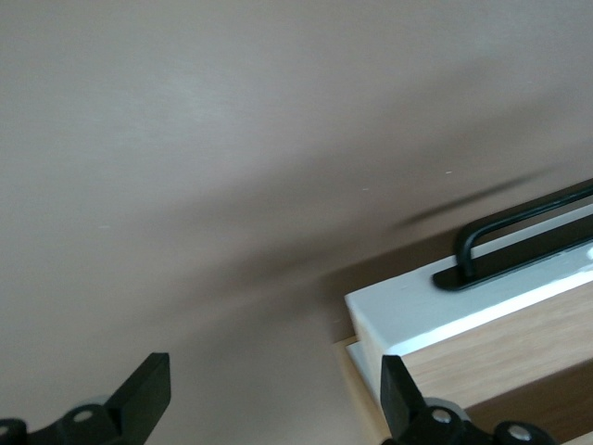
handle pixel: (x=515, y=217)
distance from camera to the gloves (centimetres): not in view
